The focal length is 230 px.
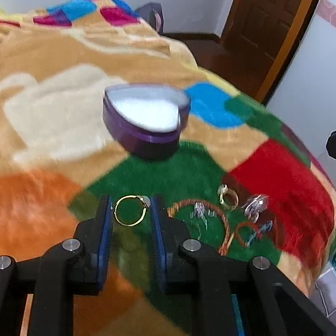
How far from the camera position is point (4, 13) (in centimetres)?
82.8

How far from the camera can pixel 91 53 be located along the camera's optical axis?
0.31 m

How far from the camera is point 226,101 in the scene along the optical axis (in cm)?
33.7

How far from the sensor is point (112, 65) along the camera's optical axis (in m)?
0.32

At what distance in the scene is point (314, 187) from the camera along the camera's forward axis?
10.40 inches

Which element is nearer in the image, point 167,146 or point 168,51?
point 167,146

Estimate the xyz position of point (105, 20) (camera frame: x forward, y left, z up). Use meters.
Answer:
(0.579, 0.181, 0.457)

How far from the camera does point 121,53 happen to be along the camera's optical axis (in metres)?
0.34

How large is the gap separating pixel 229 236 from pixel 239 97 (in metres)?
0.26

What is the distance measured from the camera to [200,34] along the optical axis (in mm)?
1919

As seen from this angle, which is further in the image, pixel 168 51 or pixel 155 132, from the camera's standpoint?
pixel 168 51

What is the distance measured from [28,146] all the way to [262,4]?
2.06 m

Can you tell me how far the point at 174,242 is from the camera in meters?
0.09

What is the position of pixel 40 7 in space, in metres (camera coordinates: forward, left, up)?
(0.953, 0.732, 0.961)

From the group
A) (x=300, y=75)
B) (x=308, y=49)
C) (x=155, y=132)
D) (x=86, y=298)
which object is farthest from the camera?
(x=300, y=75)

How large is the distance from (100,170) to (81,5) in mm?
663

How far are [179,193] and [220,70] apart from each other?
172.3 cm
